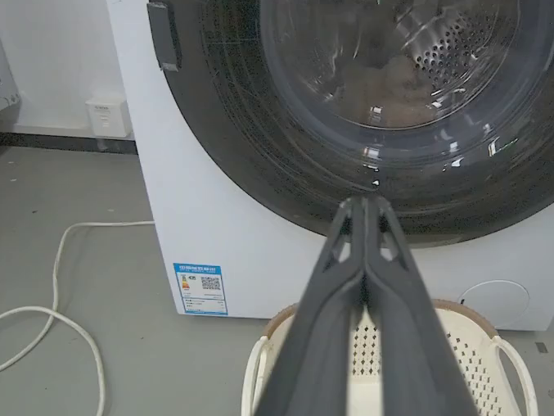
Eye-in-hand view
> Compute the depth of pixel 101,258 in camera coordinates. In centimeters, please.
87.3 centimeters.
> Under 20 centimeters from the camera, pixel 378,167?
No.
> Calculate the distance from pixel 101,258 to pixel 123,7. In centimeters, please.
56.6 centimeters.
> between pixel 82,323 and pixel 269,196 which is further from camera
Pixel 82,323.
